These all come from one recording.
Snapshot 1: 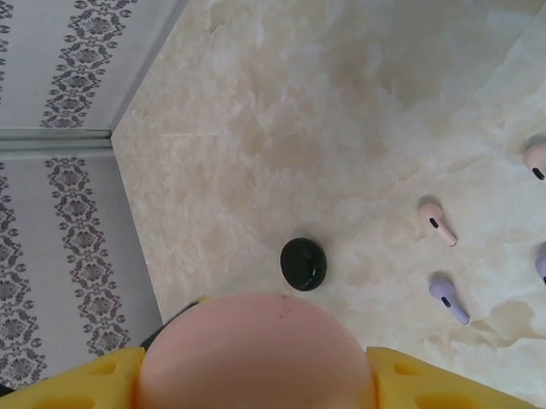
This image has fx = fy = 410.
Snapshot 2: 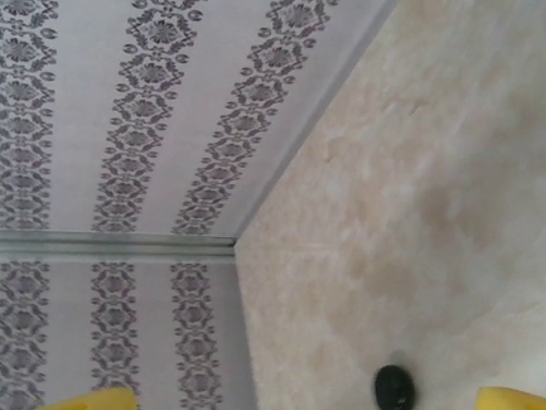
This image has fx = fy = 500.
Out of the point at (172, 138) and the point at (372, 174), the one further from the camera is the point at (172, 138).
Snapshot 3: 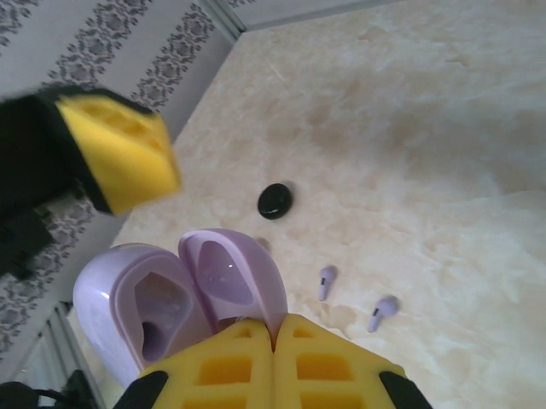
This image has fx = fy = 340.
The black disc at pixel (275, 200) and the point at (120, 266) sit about 13.2 in from each other.
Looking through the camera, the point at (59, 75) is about 23.9 in away.
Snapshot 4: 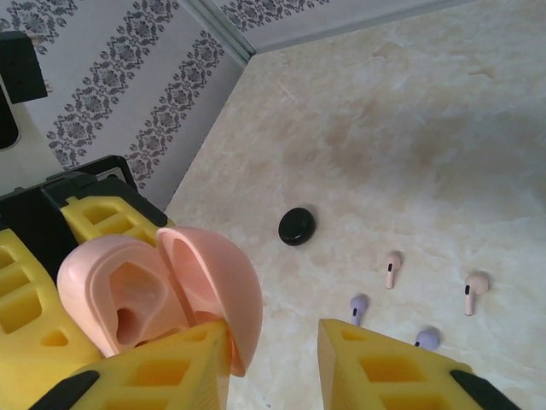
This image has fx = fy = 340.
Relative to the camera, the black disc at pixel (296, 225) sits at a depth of 16.0 in.
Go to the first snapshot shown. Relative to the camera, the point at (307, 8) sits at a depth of 13.9 in.
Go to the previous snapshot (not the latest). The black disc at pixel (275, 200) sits 16.6 in from the camera.
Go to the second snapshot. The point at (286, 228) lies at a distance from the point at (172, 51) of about 11.1 in.
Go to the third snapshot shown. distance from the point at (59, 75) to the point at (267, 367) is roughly 28.4 in
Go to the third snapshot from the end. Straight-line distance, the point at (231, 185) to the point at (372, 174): 13.2 in.
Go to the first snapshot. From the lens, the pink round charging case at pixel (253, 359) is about 2.9 in away.
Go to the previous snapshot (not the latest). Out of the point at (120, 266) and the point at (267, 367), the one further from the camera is the point at (120, 266).
